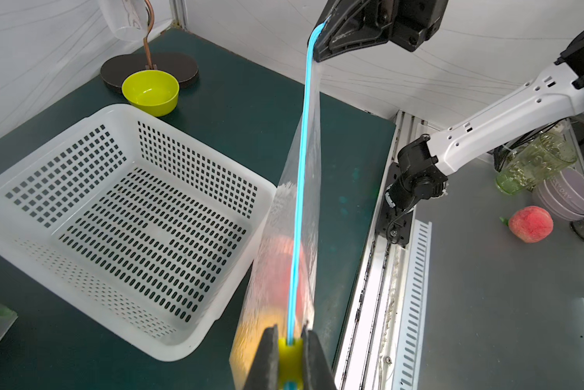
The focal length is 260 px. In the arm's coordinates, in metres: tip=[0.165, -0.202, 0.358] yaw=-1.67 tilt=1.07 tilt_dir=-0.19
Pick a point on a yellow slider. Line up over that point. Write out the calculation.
Yellow slider: at (289, 362)
Spot straight below the gripper: (294, 345)
Error right in the picture ≈ -0.003 m
Error up in the picture ≈ -0.005 m
Picture right, in the arm's axes = (cos(yaw), sin(yaw)) = (cos(-1.67), sin(-1.67)) = (-0.099, -0.995)
Picture up, in the arm's axes = (-sin(yaw), cos(yaw)) = (0.995, -0.099)
Move = error right × picture right + error up × picture up = -0.003 × (-0.099, -0.995) + (-0.005) × (0.995, -0.099) = (-0.005, 0.003) m
New position = tip + move = (0.165, -0.202) + (-0.005, 0.003) = (0.160, -0.199) m
Length of the move = √((-0.005)² + 0.003²) = 0.006 m
Lined up before moving (within 0.02 m)? 0.006 < 0.02, so yes
